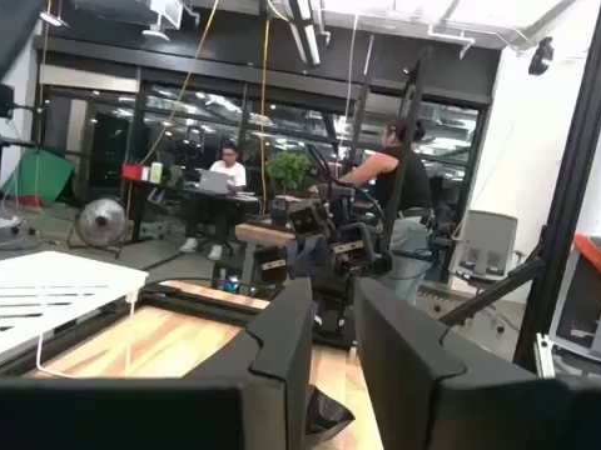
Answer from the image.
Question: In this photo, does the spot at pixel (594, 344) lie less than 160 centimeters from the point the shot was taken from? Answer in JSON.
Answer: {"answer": false}

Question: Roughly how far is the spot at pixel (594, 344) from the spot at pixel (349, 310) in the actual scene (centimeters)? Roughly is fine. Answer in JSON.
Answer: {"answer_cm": 190}

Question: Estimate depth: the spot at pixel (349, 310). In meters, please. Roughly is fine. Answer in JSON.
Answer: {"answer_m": 0.77}

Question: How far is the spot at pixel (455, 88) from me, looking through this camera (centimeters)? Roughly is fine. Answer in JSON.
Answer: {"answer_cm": 407}

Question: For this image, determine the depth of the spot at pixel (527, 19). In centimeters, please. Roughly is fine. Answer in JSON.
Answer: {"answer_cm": 352}

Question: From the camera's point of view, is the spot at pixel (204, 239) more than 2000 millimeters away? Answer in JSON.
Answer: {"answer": true}

